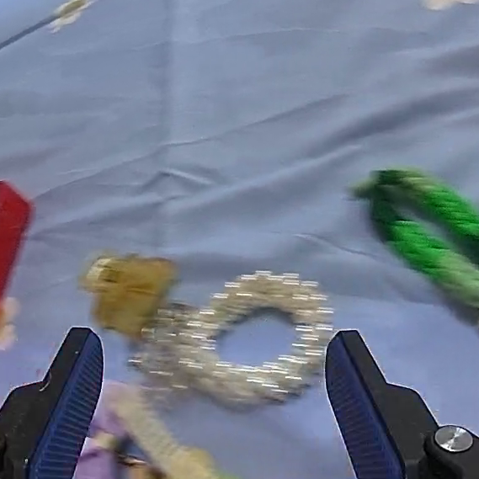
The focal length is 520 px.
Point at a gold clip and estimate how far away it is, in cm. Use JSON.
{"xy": [126, 287], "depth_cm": 22.9}
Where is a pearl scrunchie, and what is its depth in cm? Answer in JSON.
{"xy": [257, 344], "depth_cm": 20.4}
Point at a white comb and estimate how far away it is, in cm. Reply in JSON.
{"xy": [199, 471], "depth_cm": 17.6}
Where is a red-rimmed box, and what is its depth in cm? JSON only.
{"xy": [7, 242], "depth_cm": 29.8}
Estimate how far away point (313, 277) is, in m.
0.21
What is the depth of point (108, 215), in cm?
28.5
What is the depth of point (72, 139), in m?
0.34
